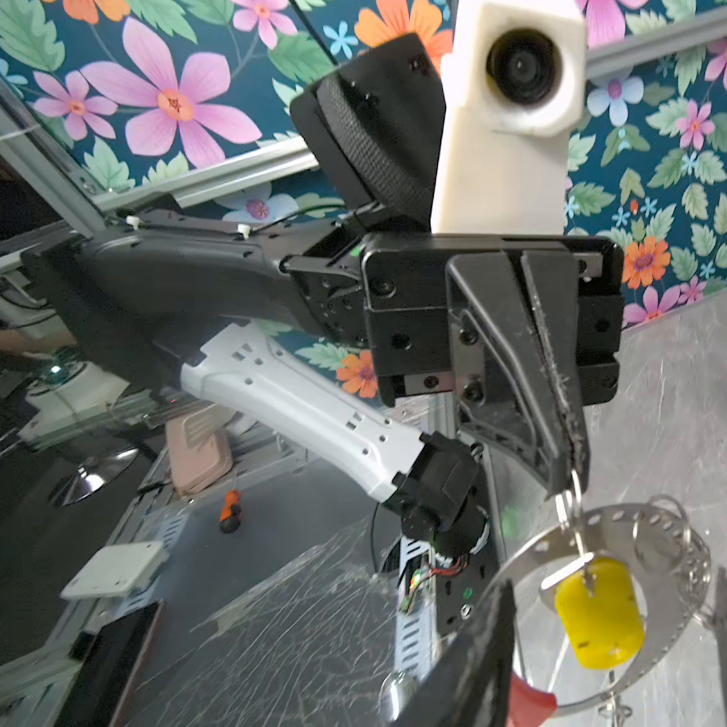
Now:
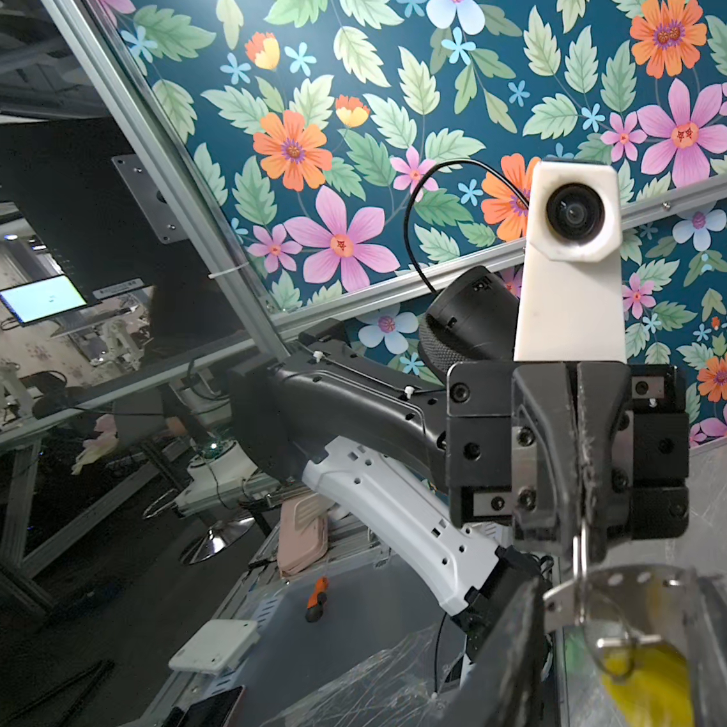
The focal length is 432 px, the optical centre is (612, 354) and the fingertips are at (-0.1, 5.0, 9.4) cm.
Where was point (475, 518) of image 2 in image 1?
[407, 395]
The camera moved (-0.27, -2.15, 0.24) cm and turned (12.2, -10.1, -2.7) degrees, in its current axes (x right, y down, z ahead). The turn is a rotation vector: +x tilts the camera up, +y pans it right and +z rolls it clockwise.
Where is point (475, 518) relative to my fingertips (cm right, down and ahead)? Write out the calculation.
Match in image 1: (407, 395)
Lens distortion: small, but non-square pixels can throw off triangulation
Depth: about 18.5 cm
Right of the camera: about -5.9 cm
Down from the camera: about 6.6 cm
Offset = (right, down, depth) - fingertips = (-5.9, 6.6, 18.5) - (-0.1, 5.0, 9.4) = (-5.8, 1.6, 9.1) cm
Between the fingers? no
